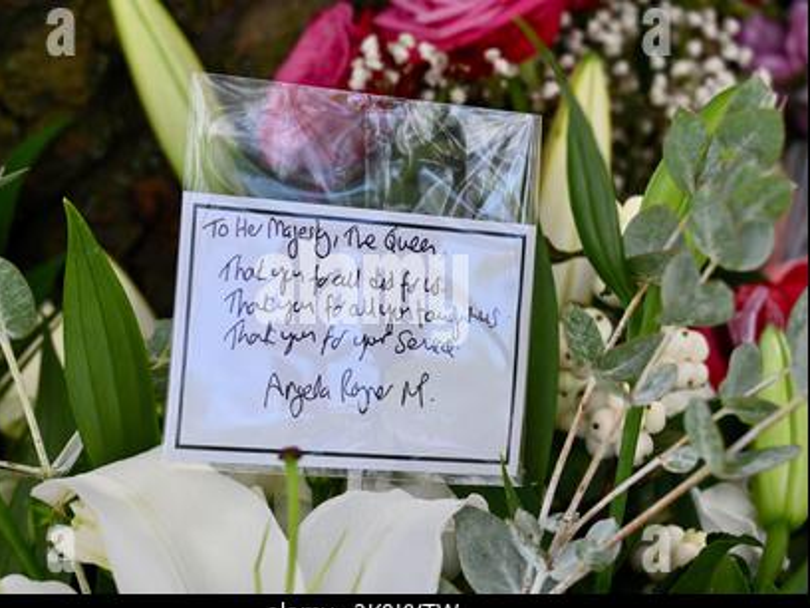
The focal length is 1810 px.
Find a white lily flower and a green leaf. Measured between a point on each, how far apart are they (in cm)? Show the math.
White lily flower: pixel (237, 525), depth ≈ 51.6 cm
Green leaf: pixel (590, 187), depth ≈ 55.1 cm
Difference in the image plane ≈ 14.4 cm
Depth difference = 55.1 - 51.6 = 3.5 cm
Straight-line distance = √(difference in the image plane² + depth difference²) = √(14.4² + 3.5²) = 14.8 cm
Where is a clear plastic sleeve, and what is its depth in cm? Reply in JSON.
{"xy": [360, 169], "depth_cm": 56.1}
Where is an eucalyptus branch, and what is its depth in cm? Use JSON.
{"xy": [2, 334], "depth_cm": 52.8}
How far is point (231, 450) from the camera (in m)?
0.528
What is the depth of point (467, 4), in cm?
70.6
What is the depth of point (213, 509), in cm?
52.0
